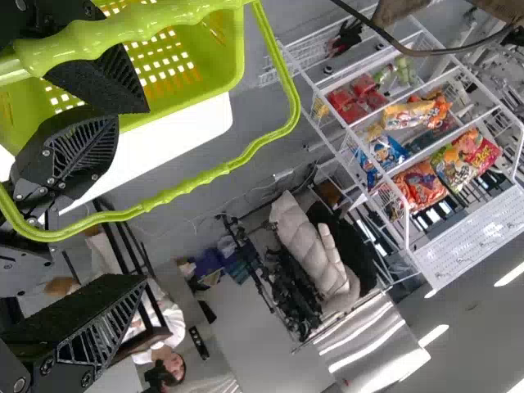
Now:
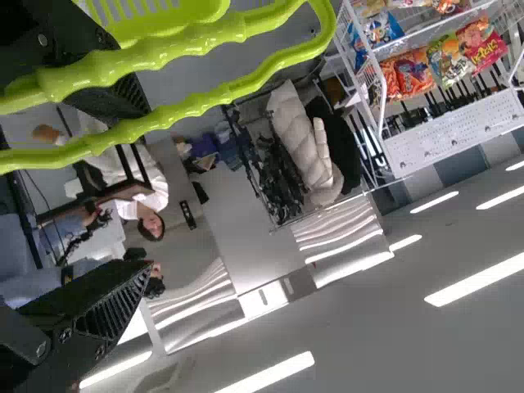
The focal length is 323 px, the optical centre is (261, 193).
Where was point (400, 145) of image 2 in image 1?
[430, 255]
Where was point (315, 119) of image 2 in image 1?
[320, 225]
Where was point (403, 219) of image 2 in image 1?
[420, 306]
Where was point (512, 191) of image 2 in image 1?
[522, 263]
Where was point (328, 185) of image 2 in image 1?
[345, 290]
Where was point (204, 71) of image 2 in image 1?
[207, 195]
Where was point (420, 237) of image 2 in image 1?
[447, 327]
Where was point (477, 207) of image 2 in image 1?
[495, 284]
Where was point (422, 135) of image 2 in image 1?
[449, 242]
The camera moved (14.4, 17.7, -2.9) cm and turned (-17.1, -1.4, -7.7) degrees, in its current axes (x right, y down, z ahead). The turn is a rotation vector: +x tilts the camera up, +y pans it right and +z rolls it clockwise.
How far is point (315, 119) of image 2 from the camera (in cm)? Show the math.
In image 1: (320, 225)
Lens distortion: small
Corrected for the turn = (320, 225) rotated by (17.1, 1.4, 7.7) degrees = (331, 136)
Shift in y = 136 - 119 = 17 px
Pixels from centre = 136 - 193 = -57 px
Depth = (focal length * move down - pixels from centre * move ahead) / shift = (323 * 17.7 - (-57) * (-2.9)) / 17 = (5717.1 - 165.3) / 17 = 5551.8 / 17 = 326.6 cm
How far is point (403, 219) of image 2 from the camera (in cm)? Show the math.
In image 1: (420, 306)
Lens distortion: small
Corrected for the turn = (420, 306) rotated by (17.1, 1.4, 7.7) degrees = (410, 226)
Shift in x = 410 - 403 = 7 px, too small to triangulate
Depth ≈ 704.0 cm
